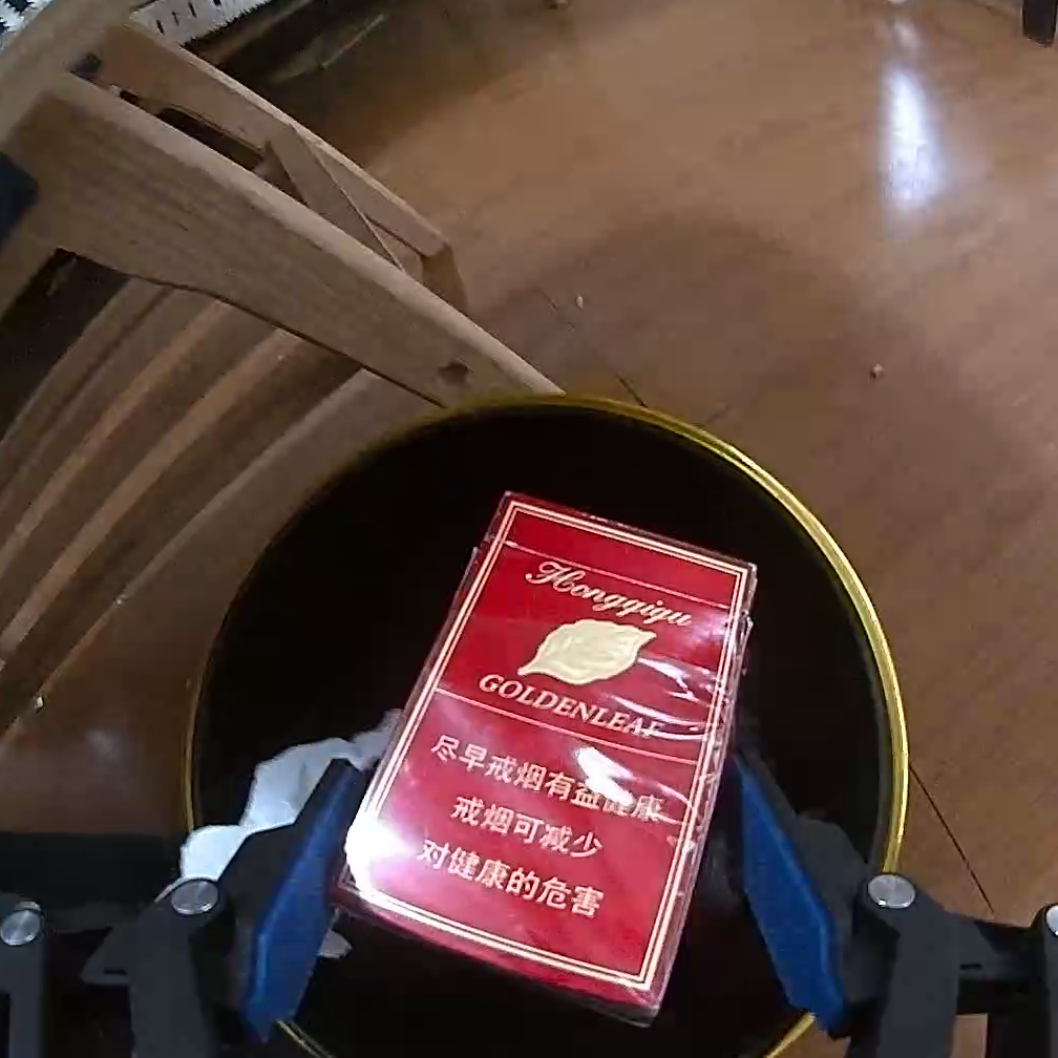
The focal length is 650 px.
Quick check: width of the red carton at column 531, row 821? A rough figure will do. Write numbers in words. Six centimetres.
